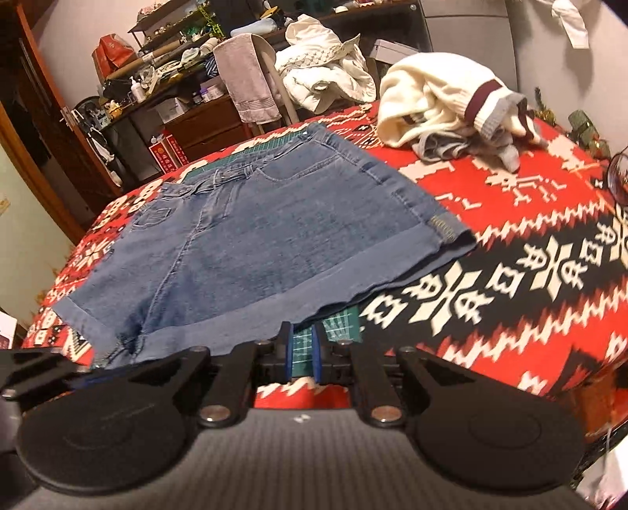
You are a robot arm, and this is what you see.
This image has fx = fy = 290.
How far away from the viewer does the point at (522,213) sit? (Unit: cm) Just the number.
20.6
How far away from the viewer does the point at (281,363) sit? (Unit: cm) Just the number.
8.7
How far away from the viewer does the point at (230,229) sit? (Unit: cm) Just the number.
31.4
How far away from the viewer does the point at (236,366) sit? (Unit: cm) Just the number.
7.7
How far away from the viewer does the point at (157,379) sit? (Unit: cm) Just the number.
7.0
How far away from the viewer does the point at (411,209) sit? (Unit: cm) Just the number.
24.5
